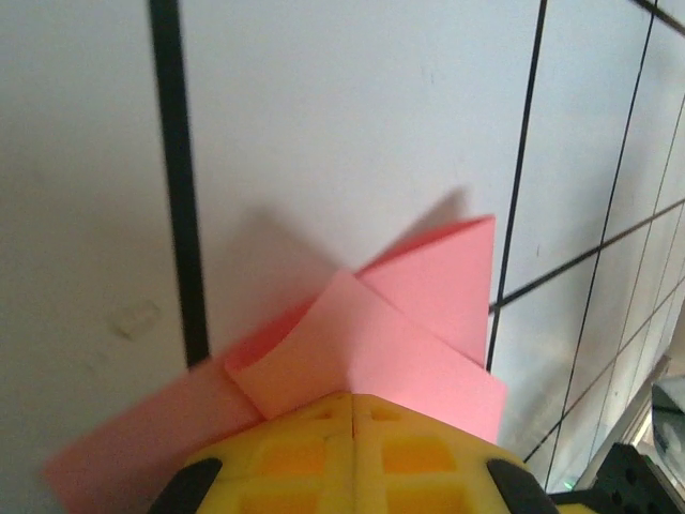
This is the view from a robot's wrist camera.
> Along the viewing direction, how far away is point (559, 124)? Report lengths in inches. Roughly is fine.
About 5 inches
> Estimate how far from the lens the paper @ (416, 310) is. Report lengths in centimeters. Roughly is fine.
About 10 centimeters
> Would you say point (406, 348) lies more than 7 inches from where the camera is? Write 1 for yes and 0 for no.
0
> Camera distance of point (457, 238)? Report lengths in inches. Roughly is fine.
About 4 inches
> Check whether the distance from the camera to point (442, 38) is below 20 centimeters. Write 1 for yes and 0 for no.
1
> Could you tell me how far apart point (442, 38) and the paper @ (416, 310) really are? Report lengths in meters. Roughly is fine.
About 0.06 meters
